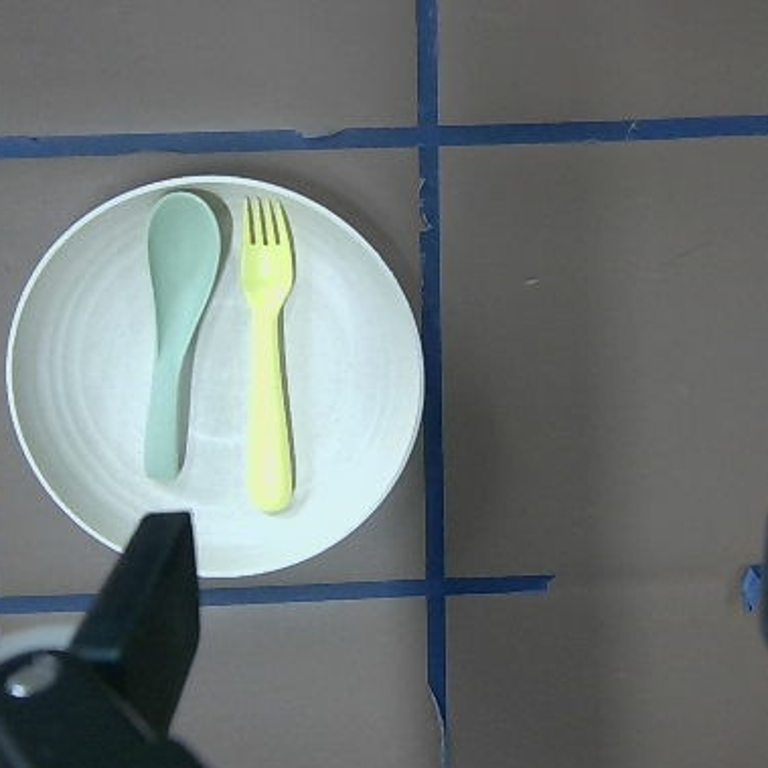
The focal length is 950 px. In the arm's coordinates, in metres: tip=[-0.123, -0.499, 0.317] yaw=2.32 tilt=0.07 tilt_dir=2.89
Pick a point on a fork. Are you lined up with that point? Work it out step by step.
Fork: at (264, 248)
Going straight down, the gripper lands at: (411, 274)
Error right in the picture ≈ -0.071 m
Error up in the picture ≈ 0.016 m
Picture right, in the arm's axes = (cos(yaw), sin(yaw)) = (cos(2.32), sin(2.32)) = (-0.681, 0.732)
Picture up, in the arm's axes = (-sin(yaw), cos(yaw)) = (-0.732, -0.681)
Move = error right × picture right + error up × picture up = -0.071 × (-0.681, 0.732) + 0.016 × (-0.732, -0.681) = (0.037, -0.063) m
New position = tip + move = (-0.123, -0.499) + (0.037, -0.063) = (-0.086, -0.562) m
Distance to move = √(0.037² + (-0.063)²) = 0.073 m
Lined up (within 0.02 m)? 0.073 ≥ 0.02, so no
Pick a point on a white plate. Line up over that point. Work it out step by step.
White plate: at (80, 353)
Going straight down, the gripper lands at: (411, 274)
Error right in the picture ≈ -0.164 m
Error up in the picture ≈ -0.036 m
Picture right, in the arm's axes = (cos(yaw), sin(yaw)) = (cos(2.32), sin(2.32)) = (-0.681, 0.732)
Picture up, in the arm's axes = (-sin(yaw), cos(yaw)) = (-0.732, -0.681)
Move = error right × picture right + error up × picture up = -0.164 × (-0.681, 0.732) + (-0.036) × (-0.732, -0.681) = (0.138, -0.096) m
New position = tip + move = (-0.123, -0.499) + (0.138, -0.096) = (0.015, -0.595) m
Distance to move = √(0.138² + (-0.096)²) = 0.168 m
Already lined up (within 0.02 m)? 0.168 ≥ 0.02, so no
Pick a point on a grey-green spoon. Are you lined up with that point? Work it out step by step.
Grey-green spoon: at (183, 242)
Going straight down, the gripper lands at: (411, 274)
Error right in the picture ≈ -0.108 m
Error up in the picture ≈ 0.020 m
Picture right, in the arm's axes = (cos(yaw), sin(yaw)) = (cos(2.32), sin(2.32)) = (-0.681, 0.732)
Picture up, in the arm's axes = (-sin(yaw), cos(yaw)) = (-0.732, -0.681)
Move = error right × picture right + error up × picture up = -0.108 × (-0.681, 0.732) + 0.020 × (-0.732, -0.681) = (0.059, -0.093) m
New position = tip + move = (-0.123, -0.499) + (0.059, -0.093) = (-0.064, -0.592) m
Distance to move = √(0.059² + (-0.093)²) = 0.110 m
Lined up (within 0.02 m)? 0.110 ≥ 0.02, so no
